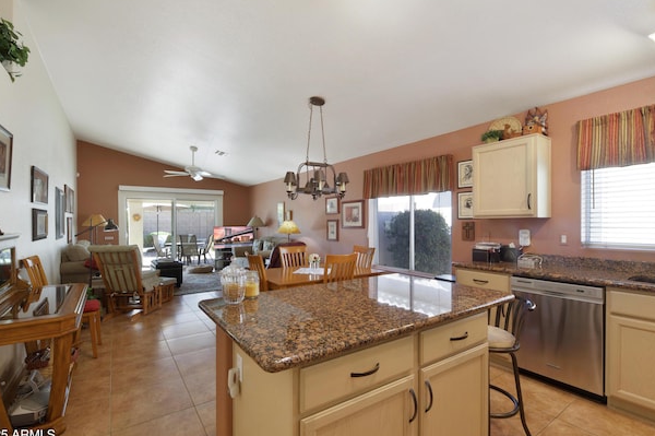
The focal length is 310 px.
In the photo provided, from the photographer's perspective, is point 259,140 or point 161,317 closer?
point 161,317

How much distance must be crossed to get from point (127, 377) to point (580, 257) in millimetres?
4045

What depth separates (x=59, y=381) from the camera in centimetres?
191

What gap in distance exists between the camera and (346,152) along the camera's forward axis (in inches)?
199

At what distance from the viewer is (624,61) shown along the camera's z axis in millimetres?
2272

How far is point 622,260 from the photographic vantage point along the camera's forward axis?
2474mm

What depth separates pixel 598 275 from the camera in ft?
7.57

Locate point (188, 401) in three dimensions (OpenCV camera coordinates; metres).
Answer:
(-1.03, 1.36, 2.26)

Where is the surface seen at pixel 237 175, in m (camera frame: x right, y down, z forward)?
(-2.43, -1.14, 8.32)

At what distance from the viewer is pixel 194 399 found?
2.29 metres

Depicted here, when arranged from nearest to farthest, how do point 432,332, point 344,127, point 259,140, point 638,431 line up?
1. point 432,332
2. point 638,431
3. point 344,127
4. point 259,140

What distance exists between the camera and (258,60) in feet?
9.53

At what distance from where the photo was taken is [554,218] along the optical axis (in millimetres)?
2856

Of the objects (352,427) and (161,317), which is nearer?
(352,427)

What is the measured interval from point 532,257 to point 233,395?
2.79m

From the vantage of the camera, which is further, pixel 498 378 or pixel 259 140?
pixel 259 140

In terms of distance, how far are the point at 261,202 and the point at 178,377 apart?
656 centimetres

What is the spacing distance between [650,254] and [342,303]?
2577 mm

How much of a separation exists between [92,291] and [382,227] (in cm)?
431

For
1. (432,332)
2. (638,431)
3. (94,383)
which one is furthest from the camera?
(94,383)

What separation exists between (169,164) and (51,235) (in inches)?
185

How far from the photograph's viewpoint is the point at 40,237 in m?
3.40

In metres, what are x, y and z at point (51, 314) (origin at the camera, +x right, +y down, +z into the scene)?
(-1.61, 0.56, 1.79)
